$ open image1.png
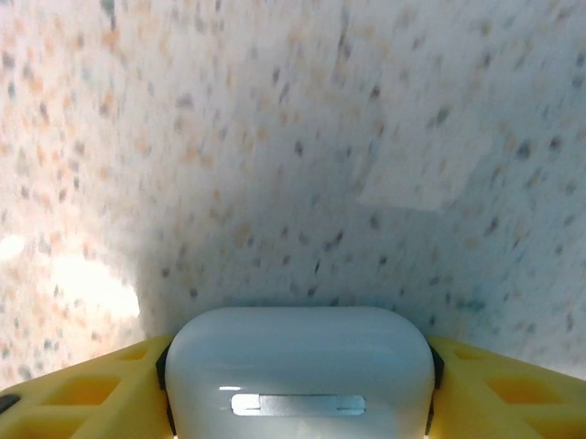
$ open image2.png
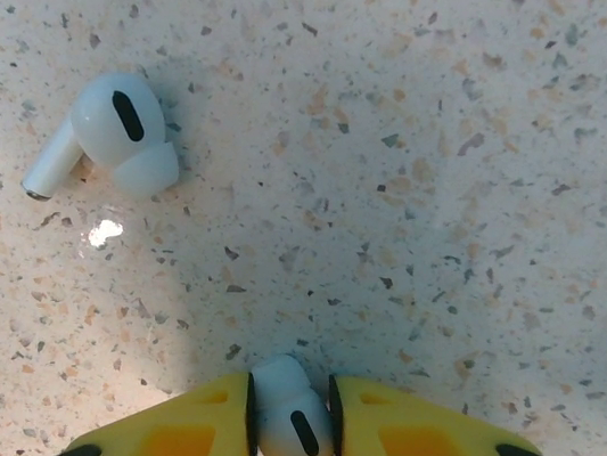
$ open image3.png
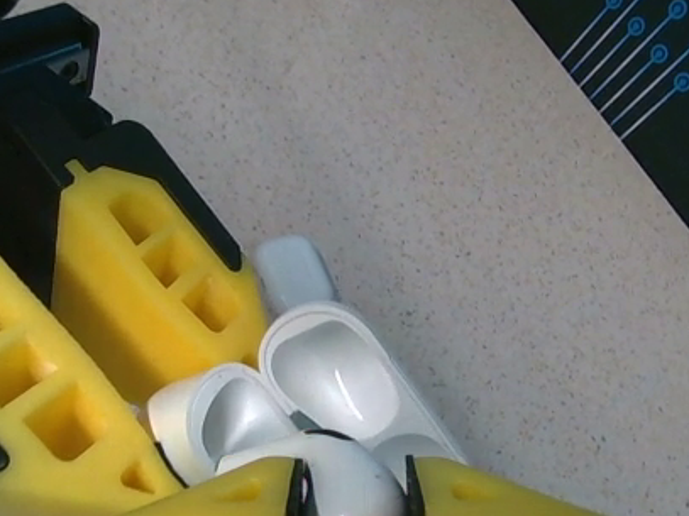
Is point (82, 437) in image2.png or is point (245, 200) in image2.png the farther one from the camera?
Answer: point (245, 200) in image2.png
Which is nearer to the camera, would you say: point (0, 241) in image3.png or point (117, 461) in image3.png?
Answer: point (117, 461) in image3.png
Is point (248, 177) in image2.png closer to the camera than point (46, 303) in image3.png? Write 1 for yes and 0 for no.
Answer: 1
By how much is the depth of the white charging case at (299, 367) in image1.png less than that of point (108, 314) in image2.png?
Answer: 0.024 m
